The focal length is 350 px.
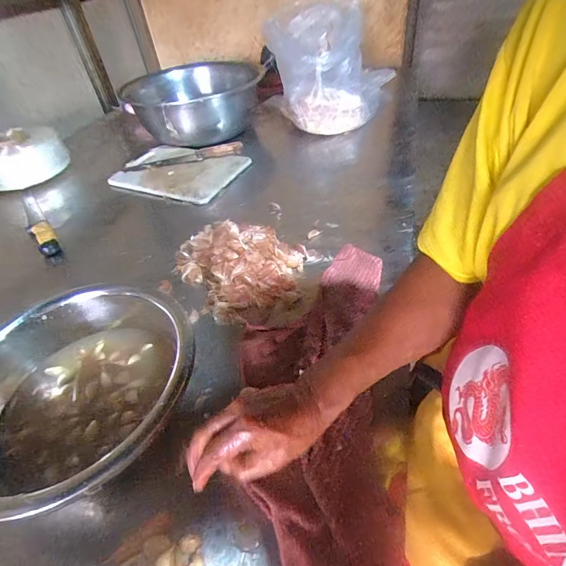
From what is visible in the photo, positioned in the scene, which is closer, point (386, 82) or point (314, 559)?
point (314, 559)

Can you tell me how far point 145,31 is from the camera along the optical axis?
163.7 centimetres

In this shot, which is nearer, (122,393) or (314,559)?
(314,559)

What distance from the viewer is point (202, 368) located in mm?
504

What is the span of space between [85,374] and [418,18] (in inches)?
101.16

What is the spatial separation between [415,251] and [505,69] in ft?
1.44

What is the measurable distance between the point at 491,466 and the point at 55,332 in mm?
540

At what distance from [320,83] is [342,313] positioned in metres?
0.75

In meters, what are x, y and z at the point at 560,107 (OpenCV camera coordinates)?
(0.157, -0.099, 0.197)

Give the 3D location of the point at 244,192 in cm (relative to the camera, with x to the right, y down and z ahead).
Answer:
(-9.8, -23.2, 89.8)

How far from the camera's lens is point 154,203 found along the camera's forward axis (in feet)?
2.91

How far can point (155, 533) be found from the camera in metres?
0.36

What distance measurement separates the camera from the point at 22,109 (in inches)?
46.18

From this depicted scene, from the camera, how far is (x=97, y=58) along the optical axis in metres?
1.33

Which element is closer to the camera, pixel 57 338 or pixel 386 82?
pixel 57 338

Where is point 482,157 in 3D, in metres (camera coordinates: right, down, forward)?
(0.153, -0.096, 0.268)

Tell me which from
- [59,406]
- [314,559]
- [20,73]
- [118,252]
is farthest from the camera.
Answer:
[20,73]

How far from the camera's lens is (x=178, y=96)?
126.4 cm

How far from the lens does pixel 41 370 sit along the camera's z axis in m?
0.49

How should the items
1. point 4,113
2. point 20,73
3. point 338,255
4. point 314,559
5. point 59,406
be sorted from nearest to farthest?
point 314,559 < point 59,406 < point 338,255 < point 20,73 < point 4,113

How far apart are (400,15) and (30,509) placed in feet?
5.89

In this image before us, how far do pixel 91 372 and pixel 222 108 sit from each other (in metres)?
0.79

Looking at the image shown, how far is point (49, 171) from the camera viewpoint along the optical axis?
38.57 inches
